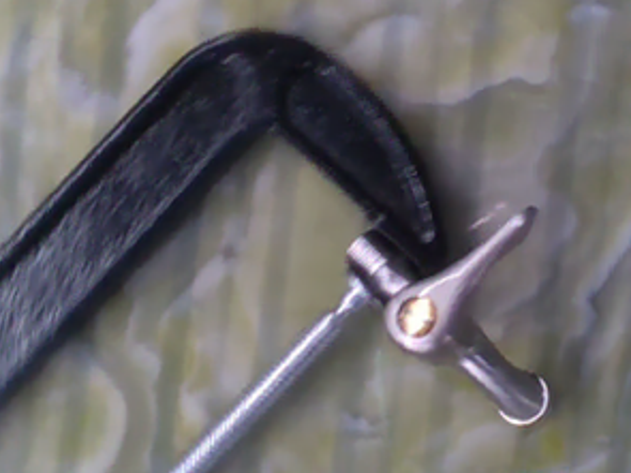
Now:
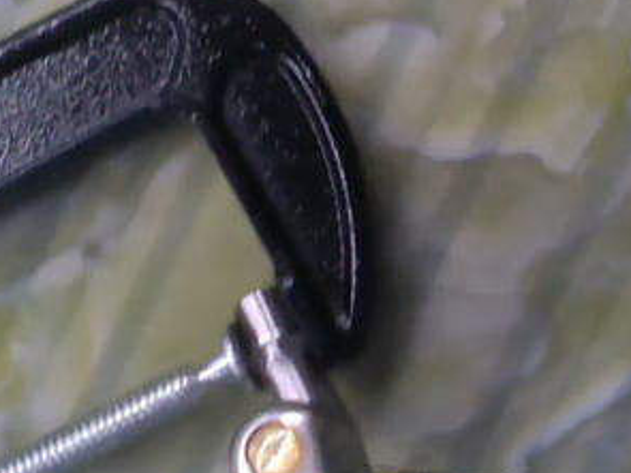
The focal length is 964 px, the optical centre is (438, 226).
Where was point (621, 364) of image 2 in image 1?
[630, 206]
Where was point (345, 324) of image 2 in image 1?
[429, 237]
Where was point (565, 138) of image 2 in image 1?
[534, 58]
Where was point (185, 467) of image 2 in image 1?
[346, 388]
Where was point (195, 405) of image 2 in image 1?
[337, 339]
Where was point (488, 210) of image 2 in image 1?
[498, 128]
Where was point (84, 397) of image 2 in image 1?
[254, 362]
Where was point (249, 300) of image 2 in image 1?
[354, 246]
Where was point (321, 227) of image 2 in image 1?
[386, 177]
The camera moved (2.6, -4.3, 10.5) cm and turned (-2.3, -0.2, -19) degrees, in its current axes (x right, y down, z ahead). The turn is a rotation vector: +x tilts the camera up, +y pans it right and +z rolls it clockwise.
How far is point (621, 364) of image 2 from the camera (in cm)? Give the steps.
In image 1: (630, 206)
Lens distortion: small
Without the rotation = (630, 206) rotated by (2.3, 0.2, 19) degrees = (636, 232)
Parallax in y = 232 - 364 = -132 px
Pixels from centre = 232 - 226 = 6 px
Depth = (focal length * move down - pixels from centre * move ahead) / parallax = (964 * (-4.3) - 6 * 10.5) / (-132) = (-4145.2 - 63) / (-132) = -4208.2 / (-132) = 31.9 cm
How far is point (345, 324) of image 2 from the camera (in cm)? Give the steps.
In image 1: (429, 237)
Lens distortion: small
Without the rotation = (429, 237) rotated by (2.3, 0.2, 19) degrees = (436, 196)
Parallax in y = 196 - 324 = -128 px
Pixels from centre = 196 - 226 = -30 px
Depth = (focal length * move down - pixels from centre * move ahead) / parallax = (964 * (-4.3) - (-30) * 10.5) / (-128) = (-4145.2 - (-315)) / (-128) = -3830.2 / (-128) = 29.9 cm
